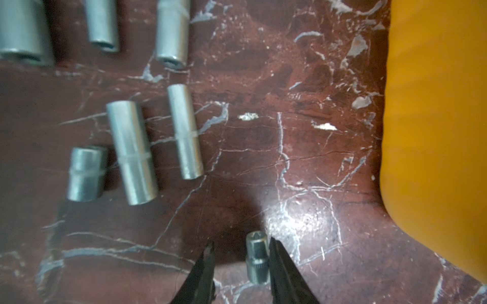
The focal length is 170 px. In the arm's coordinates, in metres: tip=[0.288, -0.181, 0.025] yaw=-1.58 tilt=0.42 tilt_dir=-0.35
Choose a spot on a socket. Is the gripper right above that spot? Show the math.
Socket: at (256, 259)
Where the gripper would land: (243, 247)
Error right in the picture ≈ 0.006 m
Error up in the picture ≈ -0.003 m
Picture right, in the arm's axes = (cos(yaw), sin(yaw)) = (cos(-1.58), sin(-1.58)) = (-0.009, -1.000)
Picture up, in the arm's axes = (-sin(yaw), cos(yaw)) = (1.000, -0.009)
Move = error right × picture right + error up × picture up = 0.006 × (-0.009, -1.000) + (-0.003) × (1.000, -0.009) = (-0.003, -0.006) m
New position = tip + move = (0.288, -0.181) + (-0.003, -0.006) = (0.285, -0.187) m
Length of the move = √((-0.003)² + (-0.006)²) = 0.007 m
Lined up (within 0.02 m)? 0.007 < 0.02, so yes
